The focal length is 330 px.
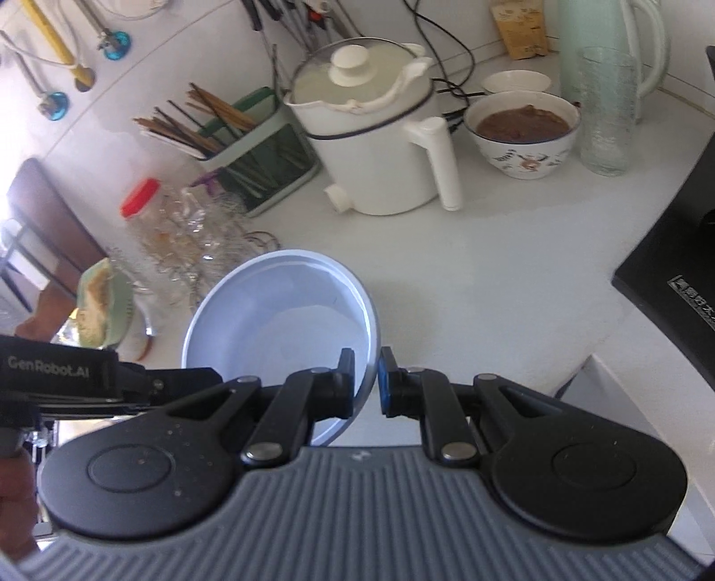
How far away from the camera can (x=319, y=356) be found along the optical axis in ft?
0.58

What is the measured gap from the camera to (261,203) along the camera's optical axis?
535 mm

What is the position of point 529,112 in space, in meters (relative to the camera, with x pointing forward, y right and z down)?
(0.373, 0.229, -0.221)

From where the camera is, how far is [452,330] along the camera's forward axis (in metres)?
0.29

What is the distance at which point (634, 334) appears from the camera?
0.704ft

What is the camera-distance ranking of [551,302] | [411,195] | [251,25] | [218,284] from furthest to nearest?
[251,25], [411,195], [551,302], [218,284]

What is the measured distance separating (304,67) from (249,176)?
0.675 ft

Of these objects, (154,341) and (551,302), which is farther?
(154,341)

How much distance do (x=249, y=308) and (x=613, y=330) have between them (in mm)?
292

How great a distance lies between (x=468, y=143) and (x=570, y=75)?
0.21m

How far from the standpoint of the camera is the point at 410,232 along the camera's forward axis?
388 millimetres

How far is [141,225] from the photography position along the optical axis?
449mm

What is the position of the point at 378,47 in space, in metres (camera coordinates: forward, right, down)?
(0.342, 0.020, -0.282)

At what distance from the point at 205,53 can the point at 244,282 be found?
1.624 ft

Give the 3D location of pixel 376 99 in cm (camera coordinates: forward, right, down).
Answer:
(31.3, 1.4, -18.3)

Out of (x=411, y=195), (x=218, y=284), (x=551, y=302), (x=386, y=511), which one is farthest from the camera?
(x=411, y=195)

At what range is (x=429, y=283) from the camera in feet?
1.09

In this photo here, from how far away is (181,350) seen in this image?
1.364 ft

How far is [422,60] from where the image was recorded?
27.6 centimetres

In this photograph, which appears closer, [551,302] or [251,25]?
[551,302]

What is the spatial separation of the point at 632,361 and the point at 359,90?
1.243 ft

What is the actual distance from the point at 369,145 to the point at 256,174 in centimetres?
25.2

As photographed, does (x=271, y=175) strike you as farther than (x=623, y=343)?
Yes
